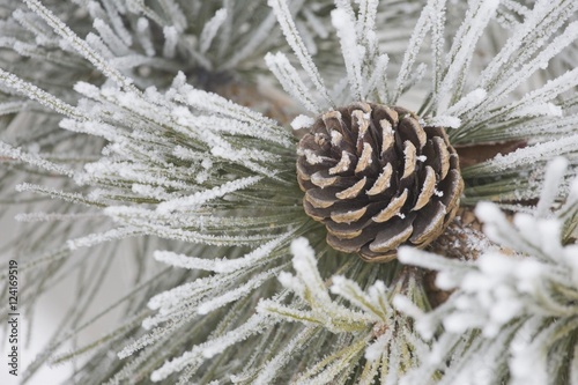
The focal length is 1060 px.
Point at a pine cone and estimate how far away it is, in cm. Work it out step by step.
Position in the image: (378, 179)
Edge pixels: (299, 141), (453, 215)
Size in pixels = √((453 - 299)² + (215 - 141)²) = 171 px
Physical size ≈ 5.8 cm
Depth = focal length × physical size / size in pixels = 1060 × 5.8 / 171 = 36.0 cm
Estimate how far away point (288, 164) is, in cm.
38.1
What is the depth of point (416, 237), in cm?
35.9
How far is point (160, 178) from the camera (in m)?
0.351
